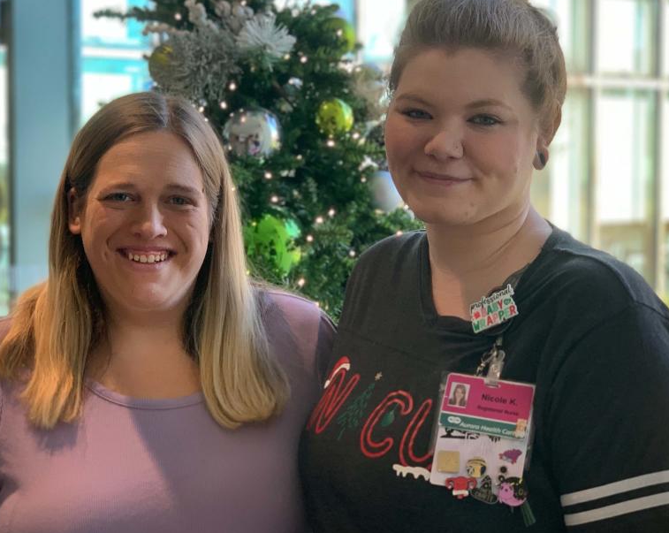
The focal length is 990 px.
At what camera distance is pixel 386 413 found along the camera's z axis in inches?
60.8

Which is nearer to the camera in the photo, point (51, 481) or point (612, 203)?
point (51, 481)

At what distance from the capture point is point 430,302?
160 cm

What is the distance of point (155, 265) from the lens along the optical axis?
5.63 ft

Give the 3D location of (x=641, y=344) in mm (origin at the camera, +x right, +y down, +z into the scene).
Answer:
(391, 99, 1270)

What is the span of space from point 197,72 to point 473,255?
1332 millimetres

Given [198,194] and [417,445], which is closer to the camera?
[417,445]

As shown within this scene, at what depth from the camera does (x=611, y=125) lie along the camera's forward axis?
3842mm

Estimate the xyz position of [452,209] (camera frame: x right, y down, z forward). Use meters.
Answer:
(0.18, -0.08, 1.47)

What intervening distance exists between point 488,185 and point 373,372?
0.38 meters

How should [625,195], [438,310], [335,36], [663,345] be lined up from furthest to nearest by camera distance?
[625,195], [335,36], [438,310], [663,345]

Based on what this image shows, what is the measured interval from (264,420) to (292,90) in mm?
1261

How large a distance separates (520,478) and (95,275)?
33.5 inches

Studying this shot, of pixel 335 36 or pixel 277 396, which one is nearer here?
pixel 277 396

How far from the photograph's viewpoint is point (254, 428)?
5.71 feet

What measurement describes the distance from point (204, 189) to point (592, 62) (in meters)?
2.42

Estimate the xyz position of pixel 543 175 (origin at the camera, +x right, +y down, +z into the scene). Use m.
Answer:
(0.83, -0.36, 3.96)

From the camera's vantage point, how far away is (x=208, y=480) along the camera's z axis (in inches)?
65.9

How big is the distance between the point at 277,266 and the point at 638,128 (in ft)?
6.37

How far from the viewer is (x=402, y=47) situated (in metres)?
1.53

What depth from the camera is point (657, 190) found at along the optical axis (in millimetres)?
3810

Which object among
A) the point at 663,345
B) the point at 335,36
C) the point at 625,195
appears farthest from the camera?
the point at 625,195

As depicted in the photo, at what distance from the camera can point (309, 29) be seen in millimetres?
2726
